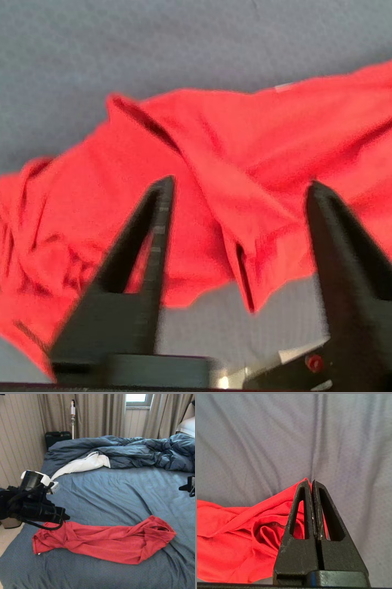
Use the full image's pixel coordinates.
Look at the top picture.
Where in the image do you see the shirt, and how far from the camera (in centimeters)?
(297, 147), 21.6 centimeters

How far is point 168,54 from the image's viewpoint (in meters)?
0.24

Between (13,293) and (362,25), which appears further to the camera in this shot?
(362,25)

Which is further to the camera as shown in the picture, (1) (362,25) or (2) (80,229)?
(1) (362,25)

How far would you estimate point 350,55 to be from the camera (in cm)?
26.0

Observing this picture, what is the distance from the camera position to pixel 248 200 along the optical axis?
7.81 inches

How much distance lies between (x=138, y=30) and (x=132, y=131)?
0.08 metres

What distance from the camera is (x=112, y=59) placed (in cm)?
23.1

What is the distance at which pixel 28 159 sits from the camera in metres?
0.22

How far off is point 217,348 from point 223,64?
19.4 cm

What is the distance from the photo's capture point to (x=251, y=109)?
215 mm

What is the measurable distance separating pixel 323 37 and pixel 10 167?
0.759 ft

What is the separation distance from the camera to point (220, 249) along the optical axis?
21.9 cm

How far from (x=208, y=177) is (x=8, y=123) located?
0.12 meters

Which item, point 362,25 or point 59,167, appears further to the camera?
point 362,25

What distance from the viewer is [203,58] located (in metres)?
0.24

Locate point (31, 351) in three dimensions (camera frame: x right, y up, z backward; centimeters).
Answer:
(-9.7, -9.2, -21.1)

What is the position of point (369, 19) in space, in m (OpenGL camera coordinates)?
(0.132, 0.135, -0.265)
